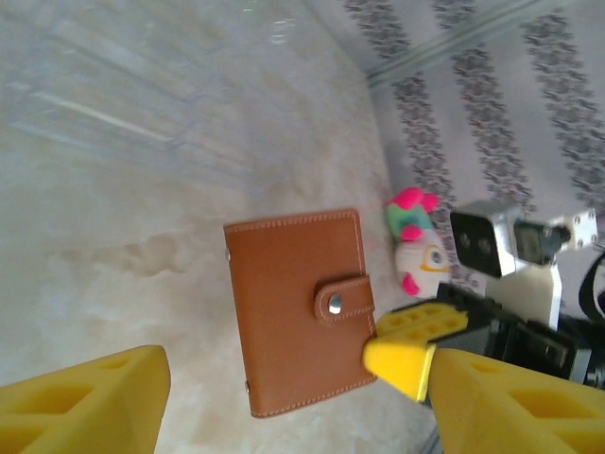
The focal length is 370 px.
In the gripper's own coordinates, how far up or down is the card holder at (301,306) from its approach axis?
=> 2.1 in down
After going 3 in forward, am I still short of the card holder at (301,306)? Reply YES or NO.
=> YES
